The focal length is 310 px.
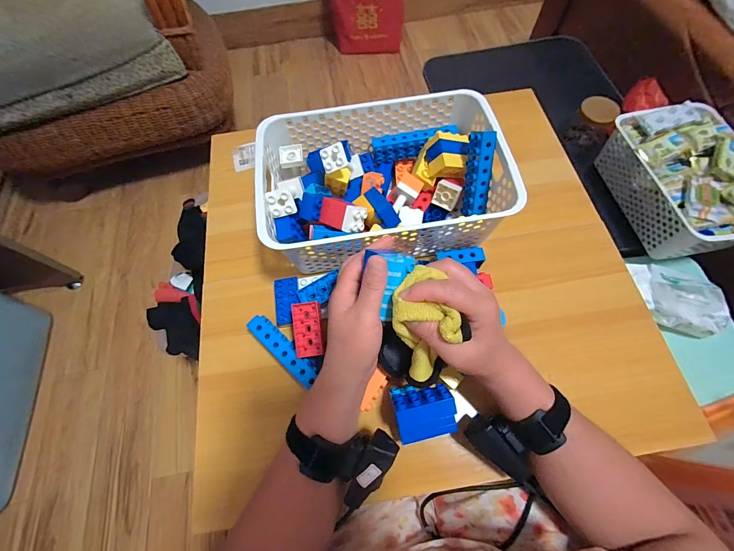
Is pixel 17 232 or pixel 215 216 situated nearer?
pixel 215 216

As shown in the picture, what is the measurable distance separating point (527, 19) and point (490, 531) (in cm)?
199.3

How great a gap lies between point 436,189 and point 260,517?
437 mm

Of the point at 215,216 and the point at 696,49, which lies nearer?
the point at 215,216

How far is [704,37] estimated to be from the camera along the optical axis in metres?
0.672

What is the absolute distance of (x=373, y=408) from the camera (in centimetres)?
38.2

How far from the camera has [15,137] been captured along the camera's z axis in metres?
0.888

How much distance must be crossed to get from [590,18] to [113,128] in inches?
56.86

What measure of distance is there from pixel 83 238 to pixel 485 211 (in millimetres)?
1326

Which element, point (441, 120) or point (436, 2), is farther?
point (436, 2)

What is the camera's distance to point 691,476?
1.381 ft

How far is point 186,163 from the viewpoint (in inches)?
46.18

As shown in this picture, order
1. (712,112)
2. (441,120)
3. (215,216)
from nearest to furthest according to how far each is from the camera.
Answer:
(441,120) → (215,216) → (712,112)

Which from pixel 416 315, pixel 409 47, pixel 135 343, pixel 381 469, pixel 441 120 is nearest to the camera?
pixel 416 315

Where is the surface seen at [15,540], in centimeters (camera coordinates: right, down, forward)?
(-81.9, 61.5, 73.2)

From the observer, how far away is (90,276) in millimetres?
1021

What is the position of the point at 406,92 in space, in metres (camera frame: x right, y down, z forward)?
(0.170, -0.791, 1.362)

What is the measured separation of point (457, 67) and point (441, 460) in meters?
1.010

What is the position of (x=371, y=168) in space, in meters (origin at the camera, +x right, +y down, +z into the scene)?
(0.006, -0.160, 0.471)

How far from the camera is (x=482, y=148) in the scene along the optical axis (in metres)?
0.402

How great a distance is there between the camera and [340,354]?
0.947 ft

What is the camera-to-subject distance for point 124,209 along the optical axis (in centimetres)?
116.0

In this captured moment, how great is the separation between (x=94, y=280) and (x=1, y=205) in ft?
1.640
